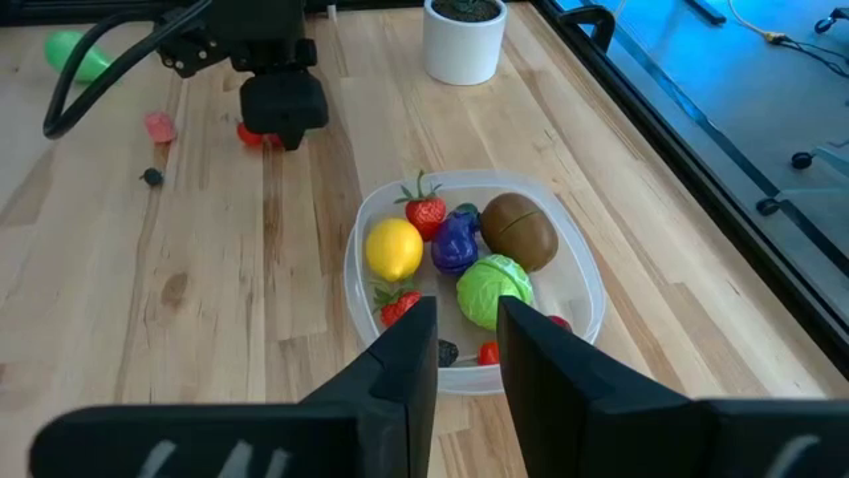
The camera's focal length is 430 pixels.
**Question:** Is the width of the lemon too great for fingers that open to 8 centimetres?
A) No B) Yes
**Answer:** A

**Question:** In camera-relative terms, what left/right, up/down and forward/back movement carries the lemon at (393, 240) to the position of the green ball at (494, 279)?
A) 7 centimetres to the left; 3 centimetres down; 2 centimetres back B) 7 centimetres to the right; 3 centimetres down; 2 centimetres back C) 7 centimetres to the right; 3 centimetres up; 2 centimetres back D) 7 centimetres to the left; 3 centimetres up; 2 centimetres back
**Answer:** B

